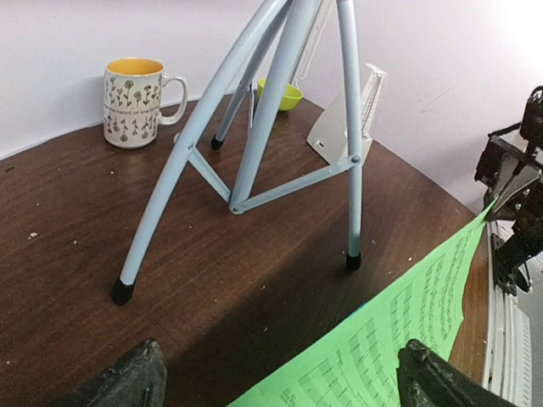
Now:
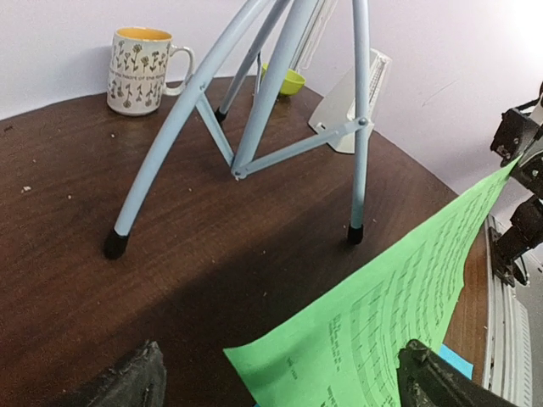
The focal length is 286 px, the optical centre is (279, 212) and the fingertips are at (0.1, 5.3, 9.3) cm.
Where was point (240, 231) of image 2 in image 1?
[240, 267]
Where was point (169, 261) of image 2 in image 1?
[174, 303]
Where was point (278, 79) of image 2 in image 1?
[272, 110]
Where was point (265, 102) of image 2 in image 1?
[259, 137]
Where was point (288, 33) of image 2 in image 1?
[281, 61]
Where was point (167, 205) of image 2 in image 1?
[169, 245]
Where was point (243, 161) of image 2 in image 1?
[239, 198]
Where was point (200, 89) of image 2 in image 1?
[189, 148]
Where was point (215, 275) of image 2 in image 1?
[217, 314]
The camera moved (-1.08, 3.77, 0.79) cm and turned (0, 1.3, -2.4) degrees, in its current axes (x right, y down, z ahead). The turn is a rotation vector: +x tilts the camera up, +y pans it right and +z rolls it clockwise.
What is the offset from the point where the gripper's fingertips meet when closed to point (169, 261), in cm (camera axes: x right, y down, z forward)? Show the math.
In image 1: (174, 303)
Lens distortion: too large to triangulate
Depth ~ 23.8 cm
Right of the camera ~ -9.7 cm
Down from the camera ~ 4.4 cm
From the fingertips = (right, down, depth) - fingertips = (-9.7, 4.4, 23.8) - (0.1, 5.3, 9.3) = (-9.8, -0.9, 14.5) cm
Would closing now pinch that exact spot? no
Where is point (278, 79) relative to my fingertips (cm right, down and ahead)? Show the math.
In image 1: (272, 110)
Lens distortion: too large to triangulate
Depth ~ 24.5 cm
Right of the camera ~ 0.0 cm
Down from the camera ~ -12.3 cm
From the fingertips = (right, down, depth) - fingertips = (0.0, -12.3, 24.5) - (0.1, 5.3, 9.3) = (-0.1, -17.6, 15.2) cm
Would closing now pinch that exact spot? no
